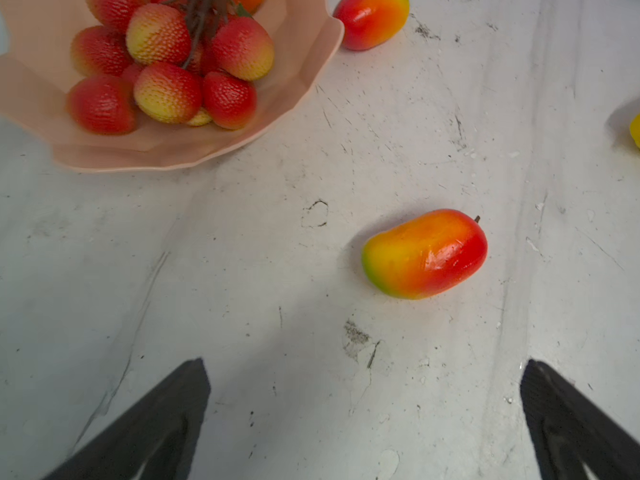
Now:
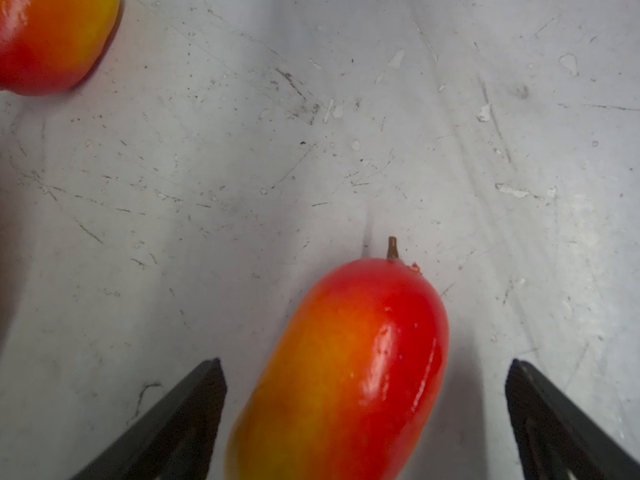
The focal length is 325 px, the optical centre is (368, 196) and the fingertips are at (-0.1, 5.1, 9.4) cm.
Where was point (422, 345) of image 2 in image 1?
[470, 258]
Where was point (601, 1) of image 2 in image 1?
[621, 201]
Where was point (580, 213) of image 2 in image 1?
[556, 275]
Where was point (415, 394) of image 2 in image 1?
[457, 270]
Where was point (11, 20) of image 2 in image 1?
[364, 14]
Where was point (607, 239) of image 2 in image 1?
[561, 293]
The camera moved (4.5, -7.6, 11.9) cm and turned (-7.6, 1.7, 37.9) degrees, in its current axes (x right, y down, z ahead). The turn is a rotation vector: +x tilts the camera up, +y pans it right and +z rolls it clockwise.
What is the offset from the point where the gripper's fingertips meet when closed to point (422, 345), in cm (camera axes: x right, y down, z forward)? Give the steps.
In image 1: (470, 258)
Lens distortion: small
With the camera's turn undone = (470, 258) rotated by (7.6, -1.7, -37.9) degrees = (463, 146)
Disparity in y = 146 - 345 = -199 px
Pixels from centre = 146 - 196 = -50 px
Depth = (focal length * move down - pixels from centre * move ahead) / disparity = (325 * (-7.6) - (-50) * 11.9) / (-199) = (-2470 - (-595)) / (-199) = -1875 / (-199) = 9.4 cm
Right of the camera ~ 1.6 cm
Down from the camera ~ 4.1 cm
From the fingertips = (right, down, depth) - fingertips = (1.6, 4.1, 9.4) - (-0.1, 5.1, 9.4) = (1.7, -1.0, 0.0) cm
If I closed now, would that point be between the fingertips? yes
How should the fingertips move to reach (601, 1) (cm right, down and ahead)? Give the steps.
In image 1: (621, 201)
Lens distortion: small
With the camera's turn undone = (621, 201) rotated by (7.6, -1.7, -37.9) degrees = (551, 4)
Disparity in x = 551 - 601 = -50 px
Pixels from centre = 551 - 368 = 183 px
Depth = (focal length * move right - pixels from centre * move ahead) / disparity = (325 * 4.5 - 183 * 11.9) / (-50) = (1462.5 - 2177.7) / (-50) = -715.2 / (-50) = 14.3 cm
Right of the camera ~ 10.3 cm
Down from the camera ~ -8.0 cm
From the fingertips = (right, down, depth) - fingertips = (10.3, -8.0, 14.3) - (-0.1, 5.1, 9.4) = (10.4, -13.1, 4.9) cm
If I closed now, would that point be between the fingertips? no
